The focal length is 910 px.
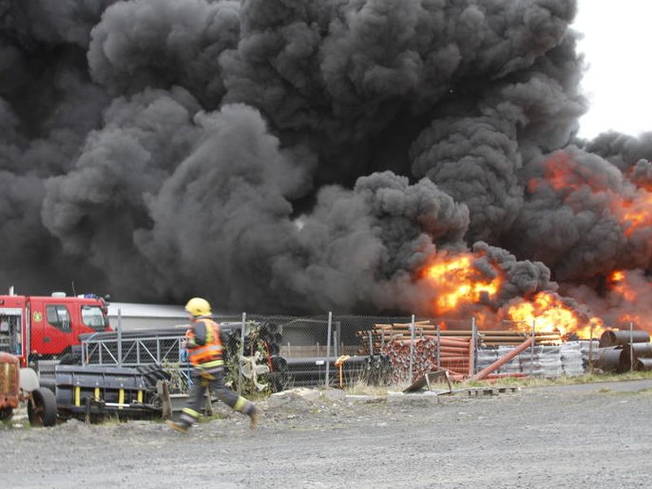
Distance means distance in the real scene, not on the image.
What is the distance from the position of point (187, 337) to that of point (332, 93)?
25724mm

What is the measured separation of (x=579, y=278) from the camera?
3613cm

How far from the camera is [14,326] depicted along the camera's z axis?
21087 mm

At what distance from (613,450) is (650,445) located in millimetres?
510

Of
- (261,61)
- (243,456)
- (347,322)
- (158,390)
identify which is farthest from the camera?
(261,61)

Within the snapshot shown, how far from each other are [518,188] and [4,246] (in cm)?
2266

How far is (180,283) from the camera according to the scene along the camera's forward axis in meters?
36.3

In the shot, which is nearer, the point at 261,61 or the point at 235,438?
the point at 235,438

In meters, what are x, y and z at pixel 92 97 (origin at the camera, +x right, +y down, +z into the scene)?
(-10.64, -6.73, 41.31)

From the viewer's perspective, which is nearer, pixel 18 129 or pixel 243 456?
pixel 243 456

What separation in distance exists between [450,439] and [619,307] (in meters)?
26.1

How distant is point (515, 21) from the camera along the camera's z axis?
3602cm

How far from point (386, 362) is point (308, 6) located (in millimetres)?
19277

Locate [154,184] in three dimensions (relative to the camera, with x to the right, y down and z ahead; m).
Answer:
(-6.95, -2.42, 36.71)

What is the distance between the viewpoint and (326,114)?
37283mm

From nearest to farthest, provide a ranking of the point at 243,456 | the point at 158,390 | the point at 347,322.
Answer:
the point at 243,456, the point at 158,390, the point at 347,322

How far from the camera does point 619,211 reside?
117ft

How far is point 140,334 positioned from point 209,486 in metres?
11.9

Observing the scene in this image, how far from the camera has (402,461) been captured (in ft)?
26.5

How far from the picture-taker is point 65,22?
40.8m

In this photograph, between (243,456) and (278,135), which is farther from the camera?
(278,135)

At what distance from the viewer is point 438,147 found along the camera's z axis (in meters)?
35.5

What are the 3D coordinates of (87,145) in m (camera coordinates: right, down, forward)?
(-10.05, -4.15, 38.06)
